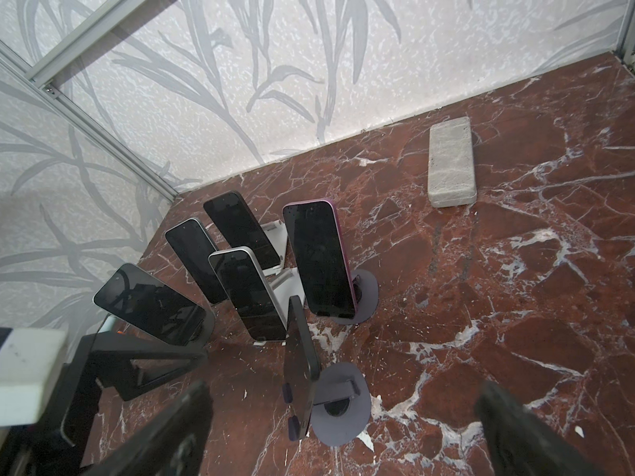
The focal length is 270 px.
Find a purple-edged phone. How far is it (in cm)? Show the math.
Location: (312, 223)
Edge pixels: (307, 201), (333, 316)
Size in the image = √((333 − 307)² + (316 − 201)²) = 118 px
True size ≈ 14.4 cm
Distance = focal length × true size ÷ size in the image = 270 × 14.4 ÷ 118 = 32.9 cm
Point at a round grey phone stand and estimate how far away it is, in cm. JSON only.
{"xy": [341, 412], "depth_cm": 32.2}
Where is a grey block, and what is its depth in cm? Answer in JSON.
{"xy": [452, 189], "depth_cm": 39.3}
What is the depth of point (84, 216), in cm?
72.5
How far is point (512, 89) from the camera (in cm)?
50.0
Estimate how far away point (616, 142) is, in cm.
36.3
